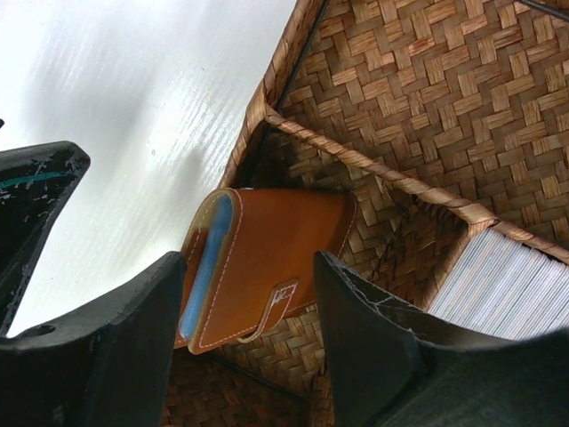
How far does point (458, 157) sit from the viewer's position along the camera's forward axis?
22.2 cm

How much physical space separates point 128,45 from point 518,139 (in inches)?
8.89

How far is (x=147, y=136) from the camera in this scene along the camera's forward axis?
0.227m

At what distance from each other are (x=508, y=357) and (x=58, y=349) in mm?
57

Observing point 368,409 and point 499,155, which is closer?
point 368,409

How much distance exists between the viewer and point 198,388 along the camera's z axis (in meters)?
0.219

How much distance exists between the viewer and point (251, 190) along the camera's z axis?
0.152 meters

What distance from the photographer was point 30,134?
0.227 m

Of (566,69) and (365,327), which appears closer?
(365,327)

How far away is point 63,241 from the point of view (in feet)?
0.782

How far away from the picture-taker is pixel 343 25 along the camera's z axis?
0.695 feet

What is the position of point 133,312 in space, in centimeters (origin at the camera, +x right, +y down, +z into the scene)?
(-3.4, 2.3, 8.5)

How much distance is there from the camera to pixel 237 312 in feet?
0.522

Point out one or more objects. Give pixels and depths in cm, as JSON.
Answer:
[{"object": "card holder", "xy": [276, 241], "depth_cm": 16.5}, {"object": "credit cards", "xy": [516, 288], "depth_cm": 15.5}]

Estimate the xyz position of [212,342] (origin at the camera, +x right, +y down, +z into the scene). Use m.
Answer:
(-0.029, 0.053, 0.154)

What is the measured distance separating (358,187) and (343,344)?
138 mm

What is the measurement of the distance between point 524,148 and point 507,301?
0.103 metres

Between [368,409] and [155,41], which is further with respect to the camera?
[155,41]
